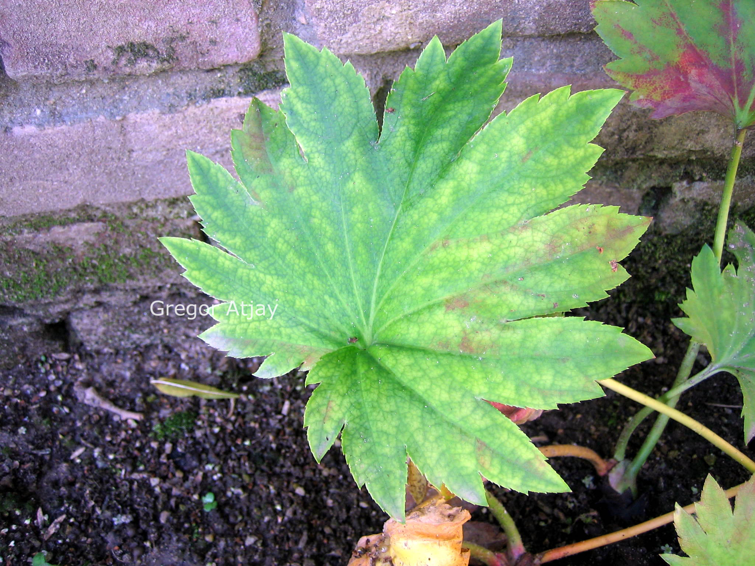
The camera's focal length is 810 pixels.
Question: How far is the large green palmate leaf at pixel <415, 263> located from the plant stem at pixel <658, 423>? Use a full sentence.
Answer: The actual distance between the large green palmate leaf at pixel <415, 263> and the plant stem at pixel <658, 423> is close to 13.9 centimeters.

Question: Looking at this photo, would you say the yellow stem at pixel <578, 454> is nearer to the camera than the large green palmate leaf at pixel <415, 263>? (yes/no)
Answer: no

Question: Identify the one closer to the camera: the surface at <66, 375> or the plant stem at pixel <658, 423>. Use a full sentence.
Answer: The nearer to the camera, of the surface at <66, 375> and the plant stem at pixel <658, 423>, is the plant stem at pixel <658, 423>.

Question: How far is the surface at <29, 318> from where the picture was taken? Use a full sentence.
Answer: The surface at <29, 318> has a depth from the camera of 42.8 centimeters.

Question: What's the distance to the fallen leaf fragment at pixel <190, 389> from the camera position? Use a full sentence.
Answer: The fallen leaf fragment at pixel <190, 389> appears at a camera distance of 42.4 centimeters.

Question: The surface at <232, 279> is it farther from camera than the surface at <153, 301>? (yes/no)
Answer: no

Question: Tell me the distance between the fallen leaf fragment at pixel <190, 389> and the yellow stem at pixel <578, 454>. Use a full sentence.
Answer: Measured in 3D, the distance from the fallen leaf fragment at pixel <190, 389> to the yellow stem at pixel <578, 454> is 19.8 centimeters.

